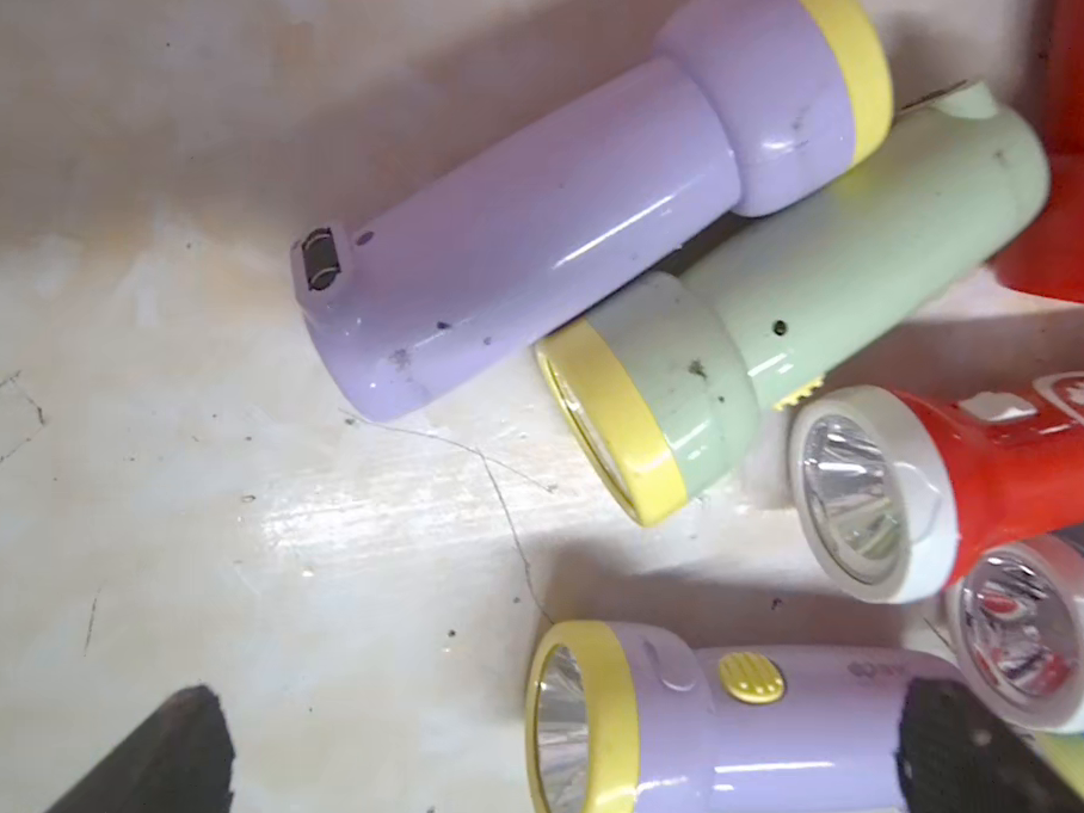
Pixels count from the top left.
Question: How much length does the lilac flashlight at column 432, row 290 have?
Options: 3.2 cm | 7.6 cm | 11.7 cm | 4.9 cm
Answer: 11.7 cm

Question: How wide does the hand have to open to take the lilac flashlight at column 432, row 290?
Options: 1.8 cm | 3.4 cm | 1.0 cm
Answer: 3.4 cm

Question: I'd like the distance from the camera to the pale green flashlight at column 695, row 350.
Options: 7.6 cm | 15.7 cm
Answer: 15.7 cm

